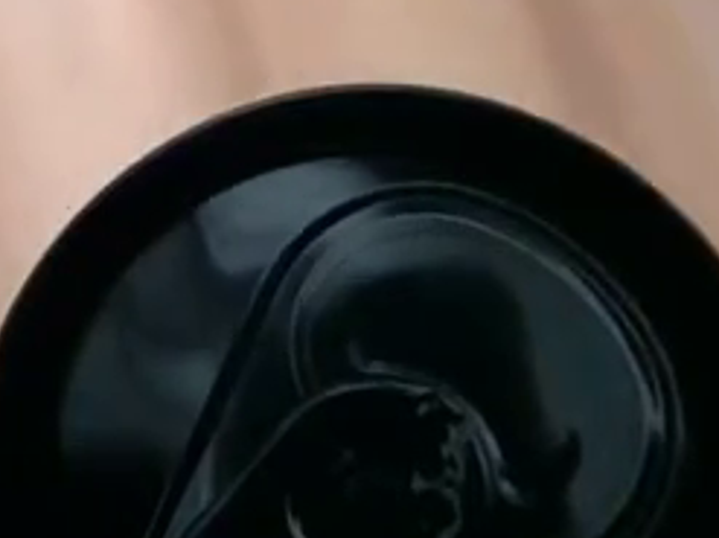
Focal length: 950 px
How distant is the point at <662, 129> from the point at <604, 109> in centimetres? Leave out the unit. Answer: 2.5
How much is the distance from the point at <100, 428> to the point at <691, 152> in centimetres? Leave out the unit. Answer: 36.5
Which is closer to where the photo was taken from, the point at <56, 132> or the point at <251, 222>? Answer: point at <251, 222>
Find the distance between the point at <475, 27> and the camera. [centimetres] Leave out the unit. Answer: 39.7
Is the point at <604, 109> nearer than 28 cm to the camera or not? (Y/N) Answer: N
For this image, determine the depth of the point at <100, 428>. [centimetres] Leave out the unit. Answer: 6.9
